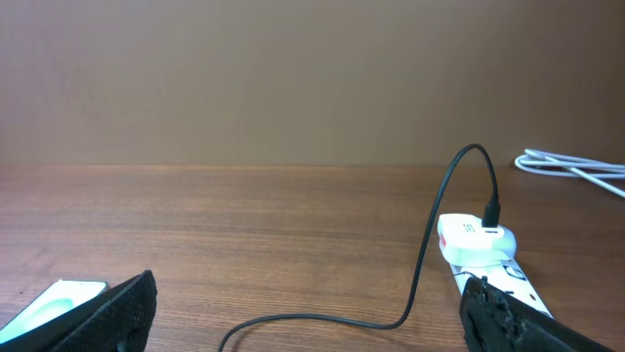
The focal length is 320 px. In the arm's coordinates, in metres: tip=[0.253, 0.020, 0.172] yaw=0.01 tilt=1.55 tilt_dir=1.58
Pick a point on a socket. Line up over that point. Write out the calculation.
Socket: at (488, 256)
Going straight down, the gripper lands: below the image
Gap right in the image ≈ 0.178 m
Gap up in the image ≈ 0.187 m
Image right, in the arm's axes = (cos(yaw), sin(yaw)) = (cos(0.01), sin(0.01)) = (1.000, 0.010)
Image up, in the arm's axes = (-sin(yaw), cos(yaw)) = (-0.010, 1.000)
Move = gap right × image right + gap up × image up = 0.178 × (1.000, 0.010) + 0.187 × (-0.010, 1.000) = (0.176, 0.189) m
New position = tip + move = (0.253, 0.020) + (0.176, 0.189) = (0.429, 0.209) m
Distance to move = √(0.176² + 0.189²) = 0.258 m
Lined up already (within 0.02 m)? 0.258 ≥ 0.02, so no
